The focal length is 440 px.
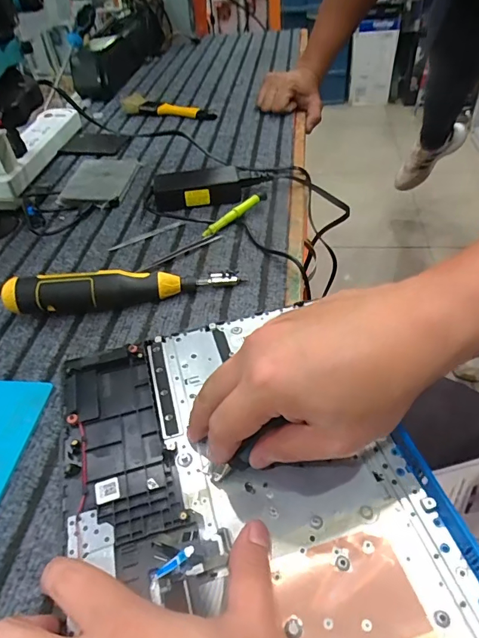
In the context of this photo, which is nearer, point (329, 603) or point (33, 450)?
point (329, 603)

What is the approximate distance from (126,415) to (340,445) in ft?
0.571

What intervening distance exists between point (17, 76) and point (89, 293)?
0.295m

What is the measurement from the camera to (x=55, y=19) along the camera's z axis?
34.96 inches

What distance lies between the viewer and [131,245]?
1.695 feet

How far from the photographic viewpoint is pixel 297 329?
0.244 metres

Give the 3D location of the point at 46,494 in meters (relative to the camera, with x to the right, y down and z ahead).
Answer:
(-0.134, 0.122, 0.306)

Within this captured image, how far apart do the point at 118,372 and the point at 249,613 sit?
0.712 feet

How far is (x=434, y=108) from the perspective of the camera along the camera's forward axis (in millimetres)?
1413

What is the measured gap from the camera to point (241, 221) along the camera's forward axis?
529 mm

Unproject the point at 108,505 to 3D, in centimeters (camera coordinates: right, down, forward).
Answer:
(-8.7, 12.4, 29.3)

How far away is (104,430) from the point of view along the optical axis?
334 mm

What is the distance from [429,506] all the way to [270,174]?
1.462 ft

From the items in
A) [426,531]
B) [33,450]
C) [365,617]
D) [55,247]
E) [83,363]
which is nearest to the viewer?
[365,617]

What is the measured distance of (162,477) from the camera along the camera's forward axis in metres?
0.303

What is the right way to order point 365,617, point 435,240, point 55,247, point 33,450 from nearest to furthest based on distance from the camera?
1. point 365,617
2. point 33,450
3. point 55,247
4. point 435,240

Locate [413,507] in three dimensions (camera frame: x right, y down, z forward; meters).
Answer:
(0.109, 0.118, 0.275)

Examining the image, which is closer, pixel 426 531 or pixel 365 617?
pixel 365 617

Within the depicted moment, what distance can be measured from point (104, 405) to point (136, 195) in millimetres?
356

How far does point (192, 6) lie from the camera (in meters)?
1.229

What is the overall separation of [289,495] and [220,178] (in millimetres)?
404

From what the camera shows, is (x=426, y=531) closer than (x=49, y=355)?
Yes

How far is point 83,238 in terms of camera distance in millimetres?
540
